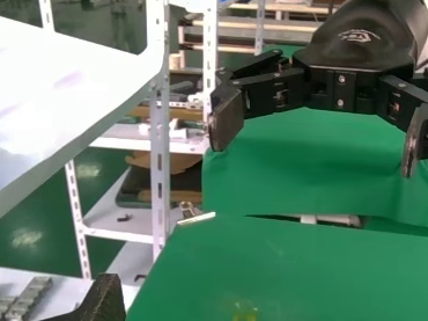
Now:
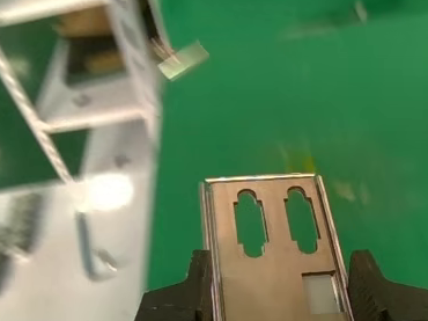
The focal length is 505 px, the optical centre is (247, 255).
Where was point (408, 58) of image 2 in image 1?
[358, 264]
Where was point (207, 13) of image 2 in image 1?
[242, 185]
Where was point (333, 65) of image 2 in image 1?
[301, 253]
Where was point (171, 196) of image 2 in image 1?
[142, 310]
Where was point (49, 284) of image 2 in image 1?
out of view
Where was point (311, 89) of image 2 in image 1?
[277, 265]
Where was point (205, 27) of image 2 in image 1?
[238, 194]
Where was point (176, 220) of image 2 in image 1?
out of view
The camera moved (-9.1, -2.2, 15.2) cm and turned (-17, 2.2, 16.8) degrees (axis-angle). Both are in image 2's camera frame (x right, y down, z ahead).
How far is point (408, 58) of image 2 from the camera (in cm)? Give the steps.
Match in image 1: (358, 264)
Lens distortion: small
Corrected for the turn = (358, 264) rotated by (17, -2.2, -16.8) degrees = (318, 81)
Shift in x = 318 − 408 = -90 px
Pixels from centre = 318 − 247 = 71 px
Depth = (focal length × move right − pixels from centre × move ahead) ÷ shift = (505 × (-9.1) − 71 × 15.2) ÷ (-90) = (-4595.5 − 1079.2) ÷ (-90) = -5674.7 ÷ (-90) = 63.1 cm
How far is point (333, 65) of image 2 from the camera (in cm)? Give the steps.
Match in image 1: (301, 253)
Lens distortion: small
Corrected for the turn = (301, 253) rotated by (17, -2.2, -16.8) degrees = (258, 87)
Shift in x = 258 − 333 = -75 px
Pixels from centre = 258 − 247 = 11 px
Depth = (focal length × move right − pixels from centre × move ahead) ÷ shift = (505 × (-9.1) − 11 × 15.2) ÷ (-75) = (-4595.5 − 167.2) ÷ (-75) = -4762.7 ÷ (-75) = 63.5 cm
